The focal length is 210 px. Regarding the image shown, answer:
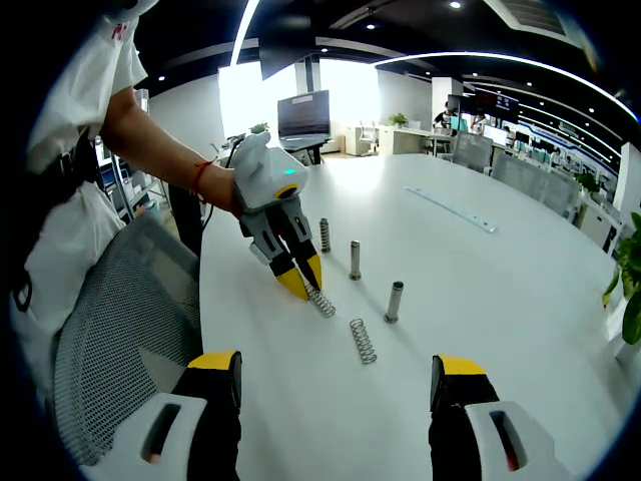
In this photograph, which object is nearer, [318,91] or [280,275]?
[280,275]

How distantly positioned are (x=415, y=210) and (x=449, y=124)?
404.7 cm

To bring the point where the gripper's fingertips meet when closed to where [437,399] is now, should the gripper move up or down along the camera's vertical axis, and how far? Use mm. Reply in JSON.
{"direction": "down", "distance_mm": 24}

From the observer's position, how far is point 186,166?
8.92 inches

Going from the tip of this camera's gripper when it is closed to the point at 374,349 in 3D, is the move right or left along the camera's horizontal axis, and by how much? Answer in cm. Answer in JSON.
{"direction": "right", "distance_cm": 4.2}

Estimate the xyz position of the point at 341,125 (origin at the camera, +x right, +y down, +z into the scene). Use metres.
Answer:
(0.214, -2.827, 4.012)

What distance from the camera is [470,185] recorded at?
2.081 feet

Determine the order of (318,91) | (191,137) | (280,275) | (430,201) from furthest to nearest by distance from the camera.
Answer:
(191,137)
(318,91)
(430,201)
(280,275)

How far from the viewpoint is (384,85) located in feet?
12.083

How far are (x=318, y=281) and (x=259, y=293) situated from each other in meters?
0.087

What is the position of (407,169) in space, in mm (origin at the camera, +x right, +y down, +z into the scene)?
(306, -343, 767)

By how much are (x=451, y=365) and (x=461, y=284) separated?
0.195m

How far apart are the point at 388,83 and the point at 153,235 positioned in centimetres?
552.8

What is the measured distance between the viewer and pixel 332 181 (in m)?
0.652

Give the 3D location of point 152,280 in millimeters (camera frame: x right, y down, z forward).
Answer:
(-269, 38, 233)

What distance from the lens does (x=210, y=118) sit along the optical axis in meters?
2.792

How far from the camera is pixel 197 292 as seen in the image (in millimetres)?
321

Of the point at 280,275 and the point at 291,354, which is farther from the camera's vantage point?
the point at 280,275

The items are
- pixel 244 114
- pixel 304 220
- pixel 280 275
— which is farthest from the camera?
pixel 244 114

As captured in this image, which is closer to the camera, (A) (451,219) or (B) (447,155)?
(A) (451,219)

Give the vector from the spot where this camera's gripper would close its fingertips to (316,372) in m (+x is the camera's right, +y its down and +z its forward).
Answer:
(-0.018, 0.057, 0.066)

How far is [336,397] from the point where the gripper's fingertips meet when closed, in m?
0.084

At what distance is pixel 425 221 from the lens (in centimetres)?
41.9

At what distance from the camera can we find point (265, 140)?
18.6cm

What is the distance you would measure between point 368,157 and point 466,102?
294.9cm

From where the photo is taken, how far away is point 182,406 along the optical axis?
0.215ft

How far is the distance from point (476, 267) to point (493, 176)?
0.882m
